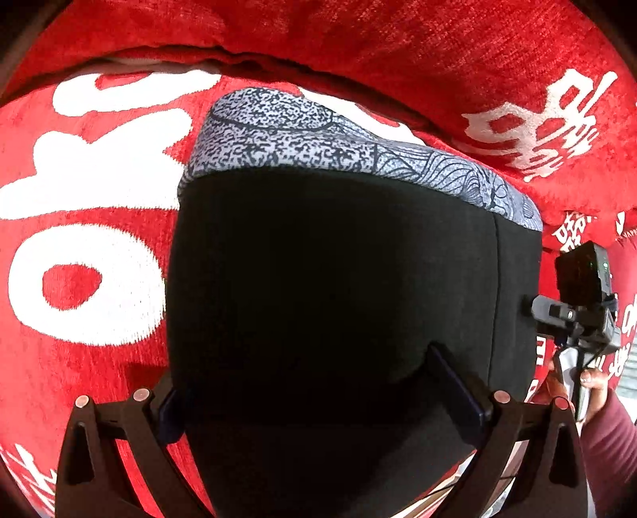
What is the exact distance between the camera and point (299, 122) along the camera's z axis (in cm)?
6.9

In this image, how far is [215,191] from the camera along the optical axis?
0.06 metres

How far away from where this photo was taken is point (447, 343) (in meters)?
0.10

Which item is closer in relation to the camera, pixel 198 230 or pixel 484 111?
pixel 198 230

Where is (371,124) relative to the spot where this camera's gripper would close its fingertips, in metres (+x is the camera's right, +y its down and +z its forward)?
(0.039, -0.144, 0.026)

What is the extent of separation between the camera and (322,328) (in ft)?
0.26

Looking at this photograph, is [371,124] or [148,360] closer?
[148,360]

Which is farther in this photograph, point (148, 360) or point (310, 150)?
point (148, 360)

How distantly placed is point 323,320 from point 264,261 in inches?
1.05

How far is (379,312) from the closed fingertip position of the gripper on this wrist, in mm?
53

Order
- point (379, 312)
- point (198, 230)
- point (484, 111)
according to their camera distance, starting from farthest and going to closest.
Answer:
point (484, 111), point (379, 312), point (198, 230)

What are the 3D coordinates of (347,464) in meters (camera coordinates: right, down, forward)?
(0.013, 0.090, 0.088)

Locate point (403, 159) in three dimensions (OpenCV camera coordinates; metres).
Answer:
(0.030, -0.040, 0.077)

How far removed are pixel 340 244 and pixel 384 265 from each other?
0.063 ft

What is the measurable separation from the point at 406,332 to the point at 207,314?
0.242 feet

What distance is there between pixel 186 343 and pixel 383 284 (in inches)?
2.73

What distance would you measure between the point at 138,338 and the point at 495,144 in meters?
0.29

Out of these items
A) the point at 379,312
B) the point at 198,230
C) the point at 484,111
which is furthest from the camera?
the point at 484,111

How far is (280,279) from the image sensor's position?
72mm

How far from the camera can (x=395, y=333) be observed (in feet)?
0.30

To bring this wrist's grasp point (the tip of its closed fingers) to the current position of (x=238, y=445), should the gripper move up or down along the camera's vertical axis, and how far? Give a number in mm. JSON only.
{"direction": "down", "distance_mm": 31}

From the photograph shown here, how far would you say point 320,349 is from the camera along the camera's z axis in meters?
0.08

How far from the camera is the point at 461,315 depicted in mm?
107

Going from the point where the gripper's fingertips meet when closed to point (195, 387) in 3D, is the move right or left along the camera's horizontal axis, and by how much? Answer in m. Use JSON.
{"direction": "left", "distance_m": 0.040}

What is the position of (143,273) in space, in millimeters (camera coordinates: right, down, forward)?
(-83, 1, 94)

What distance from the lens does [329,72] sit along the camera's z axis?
0.422 feet

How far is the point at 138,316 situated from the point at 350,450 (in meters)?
0.12
